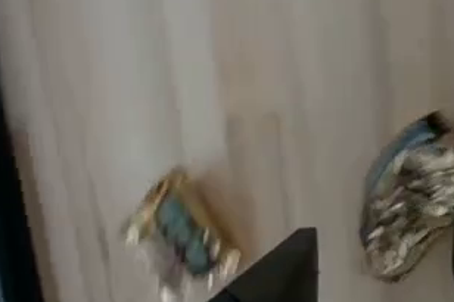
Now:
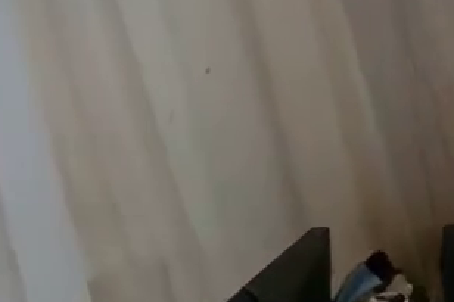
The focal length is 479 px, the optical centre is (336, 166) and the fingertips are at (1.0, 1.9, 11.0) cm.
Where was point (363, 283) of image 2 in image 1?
[418, 136]
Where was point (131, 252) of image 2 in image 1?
[256, 105]
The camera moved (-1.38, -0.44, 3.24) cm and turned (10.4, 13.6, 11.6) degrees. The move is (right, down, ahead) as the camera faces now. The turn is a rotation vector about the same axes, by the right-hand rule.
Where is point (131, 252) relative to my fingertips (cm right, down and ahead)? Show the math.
In image 1: (256, 105)
Lens distortion: small
Corrected for the turn = (256, 105) rotated by (-10.4, -13.6, -11.6) degrees = (130, 222)
Shift in y = 222 - 252 = -30 px
Pixels from centre = 222 - 166 = 56 px
Depth = (focal length · move down - pixels from centre · move ahead) / shift = (479 · (-0.44) - 56 · 3.24) / (-30) = (-210.76 - 181.44) / (-30) = -392.2 / (-30) = 13.1 cm
Right of the camera = (x - centre x) · depth / focal length = (131 - 336) · 13.1 / 479 = -5.6 cm
Down from the camera = (y - centre y) · depth / focal length = (252 - 166) · 13.1 / 479 = 2.4 cm
From the fingertips = (right, down, depth) - fingertips = (-5.6, 2.4, 13.1) - (1.0, 1.9, 11.0) = (-6.6, 0.5, 2.1) cm
Between the fingers? no
